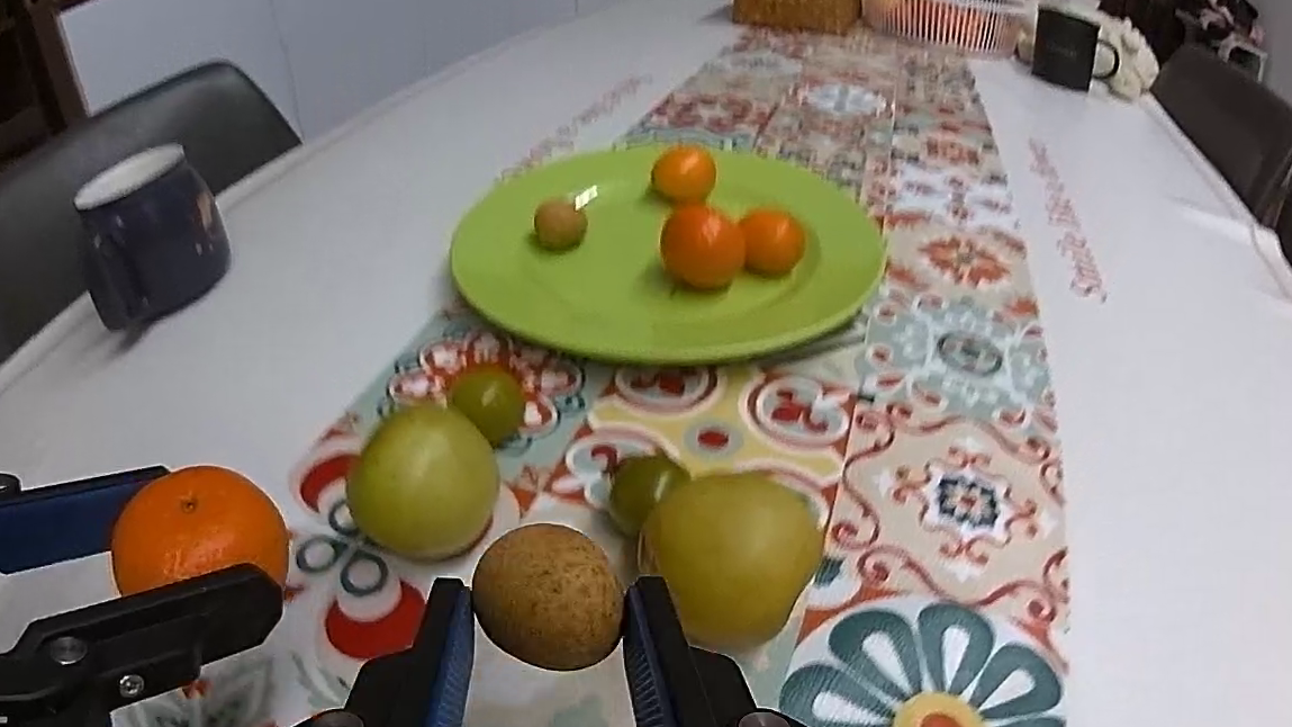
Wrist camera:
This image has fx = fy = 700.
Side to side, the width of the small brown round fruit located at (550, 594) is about 0.025 m.
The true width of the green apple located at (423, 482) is 0.044 m.
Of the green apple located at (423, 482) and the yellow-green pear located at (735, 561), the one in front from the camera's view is the yellow-green pear.
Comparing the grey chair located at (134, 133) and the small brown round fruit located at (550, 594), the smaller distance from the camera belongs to the small brown round fruit.
